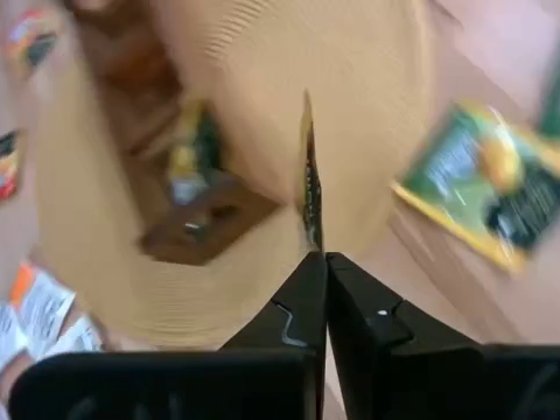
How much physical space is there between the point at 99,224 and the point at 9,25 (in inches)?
12.91

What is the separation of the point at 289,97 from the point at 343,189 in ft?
0.263

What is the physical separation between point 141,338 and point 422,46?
27.7 centimetres

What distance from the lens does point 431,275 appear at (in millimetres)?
201

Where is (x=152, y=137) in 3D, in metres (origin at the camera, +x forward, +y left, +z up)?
(0.260, 0.086, 0.049)

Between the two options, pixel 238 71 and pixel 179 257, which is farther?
pixel 238 71

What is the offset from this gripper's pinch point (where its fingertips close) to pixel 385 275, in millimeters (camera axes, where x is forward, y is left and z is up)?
(103, -44, -19)

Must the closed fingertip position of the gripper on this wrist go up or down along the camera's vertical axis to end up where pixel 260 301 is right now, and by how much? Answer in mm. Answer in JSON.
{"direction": "down", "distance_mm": 40}

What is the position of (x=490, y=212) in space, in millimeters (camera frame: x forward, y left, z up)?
(192, -110, -2)

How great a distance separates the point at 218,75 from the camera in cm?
29.6

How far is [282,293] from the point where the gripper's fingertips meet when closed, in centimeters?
3.4

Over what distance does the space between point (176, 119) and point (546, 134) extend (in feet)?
0.707

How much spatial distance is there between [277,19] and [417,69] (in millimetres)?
118

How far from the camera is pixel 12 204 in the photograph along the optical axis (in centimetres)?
38.8

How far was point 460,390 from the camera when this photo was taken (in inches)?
1.54

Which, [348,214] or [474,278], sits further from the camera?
[348,214]

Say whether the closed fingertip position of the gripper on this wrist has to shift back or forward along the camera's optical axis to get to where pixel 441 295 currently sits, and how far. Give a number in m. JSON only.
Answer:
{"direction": "forward", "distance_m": 0.088}

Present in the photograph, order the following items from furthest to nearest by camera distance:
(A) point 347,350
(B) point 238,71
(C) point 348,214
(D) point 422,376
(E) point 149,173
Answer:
(B) point 238,71 → (E) point 149,173 → (C) point 348,214 → (A) point 347,350 → (D) point 422,376

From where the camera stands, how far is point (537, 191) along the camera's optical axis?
0.184 m

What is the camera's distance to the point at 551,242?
0.587 feet

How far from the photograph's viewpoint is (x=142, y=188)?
0.247 meters

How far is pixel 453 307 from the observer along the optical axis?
0.632ft

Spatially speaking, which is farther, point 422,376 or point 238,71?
point 238,71

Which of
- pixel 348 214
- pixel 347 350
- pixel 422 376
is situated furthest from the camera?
pixel 348 214

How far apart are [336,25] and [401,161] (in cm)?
11.2

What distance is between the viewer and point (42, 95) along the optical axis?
1.332 ft

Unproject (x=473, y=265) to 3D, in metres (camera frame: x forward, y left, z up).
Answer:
(0.192, -0.101, -0.029)
